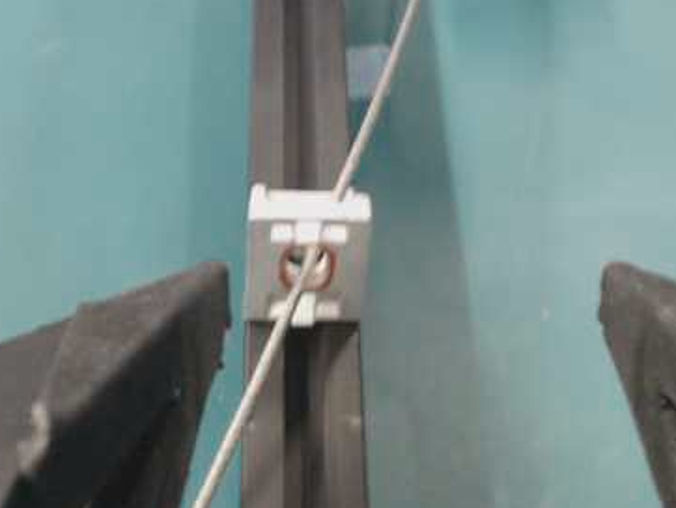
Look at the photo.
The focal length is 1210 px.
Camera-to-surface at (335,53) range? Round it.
0.25 meters
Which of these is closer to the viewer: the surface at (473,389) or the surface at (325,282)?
The surface at (325,282)
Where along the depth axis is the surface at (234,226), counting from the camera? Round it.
0.27 meters
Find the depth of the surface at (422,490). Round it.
0.23 meters
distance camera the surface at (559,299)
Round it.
0.26 meters
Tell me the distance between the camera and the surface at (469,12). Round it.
0.32 meters
